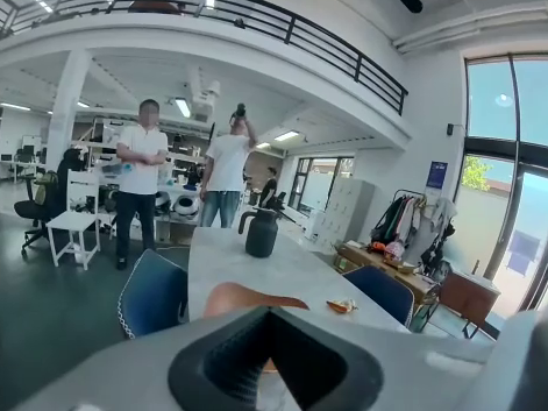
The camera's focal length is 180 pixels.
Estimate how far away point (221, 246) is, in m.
0.824
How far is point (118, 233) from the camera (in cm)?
136.5
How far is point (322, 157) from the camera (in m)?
5.199
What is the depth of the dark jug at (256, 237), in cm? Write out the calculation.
Actual size ≈ 21.0 cm
Edge pixels: (253, 255), (262, 209)
Size in the image = √((262 - 253)² + (255 - 209)²) = 47 px
Depth = focal length × actual size / size in the image = 180 × 21.0 / 47 = 80.4 cm
